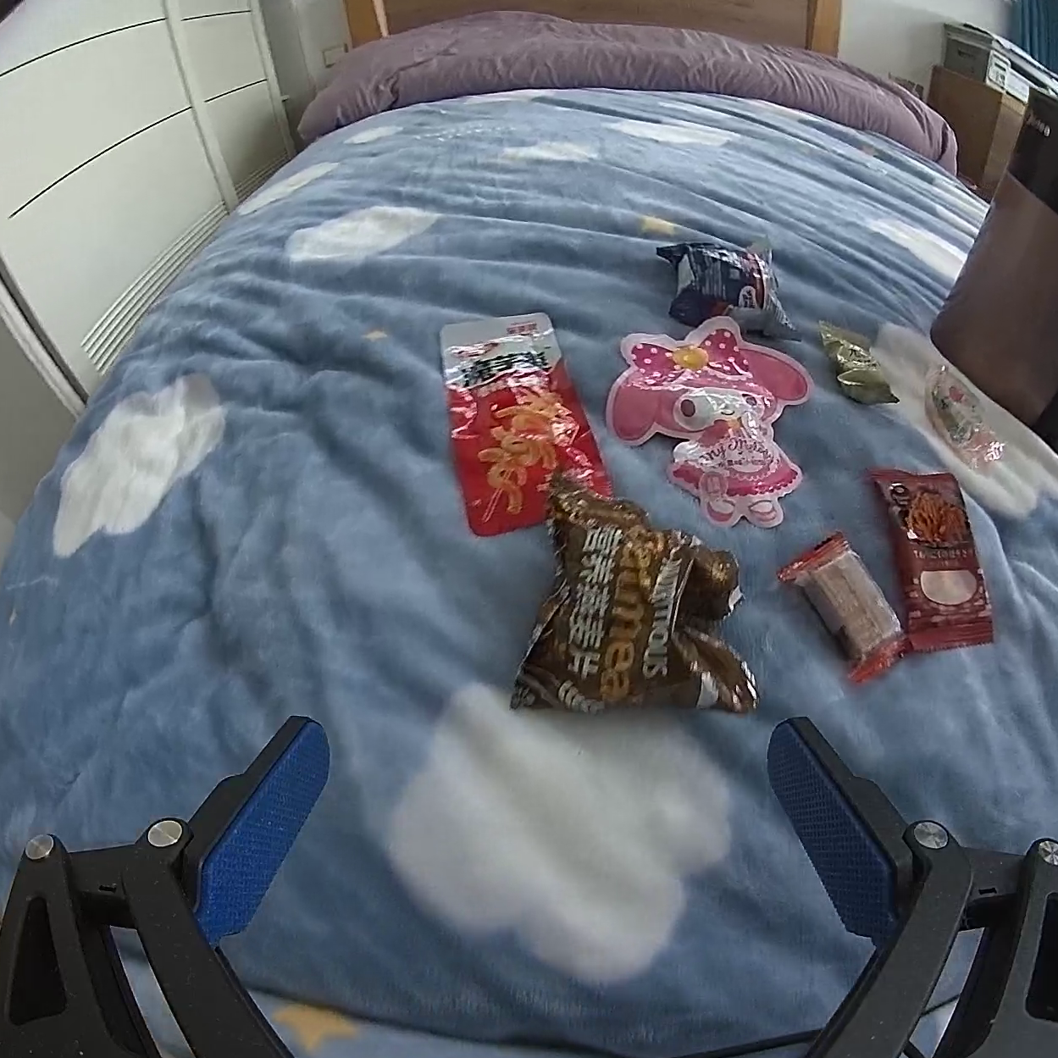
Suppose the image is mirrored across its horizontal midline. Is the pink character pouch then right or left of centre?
Right
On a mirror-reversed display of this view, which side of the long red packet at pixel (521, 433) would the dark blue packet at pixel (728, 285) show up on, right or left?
Left
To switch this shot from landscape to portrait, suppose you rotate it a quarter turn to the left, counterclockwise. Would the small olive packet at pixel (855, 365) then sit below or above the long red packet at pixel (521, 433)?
Above
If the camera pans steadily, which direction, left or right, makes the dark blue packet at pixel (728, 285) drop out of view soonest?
Left
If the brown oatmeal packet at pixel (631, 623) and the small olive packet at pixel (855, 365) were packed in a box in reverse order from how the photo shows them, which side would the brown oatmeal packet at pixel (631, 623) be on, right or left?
Right
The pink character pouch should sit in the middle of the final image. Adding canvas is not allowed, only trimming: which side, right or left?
Left
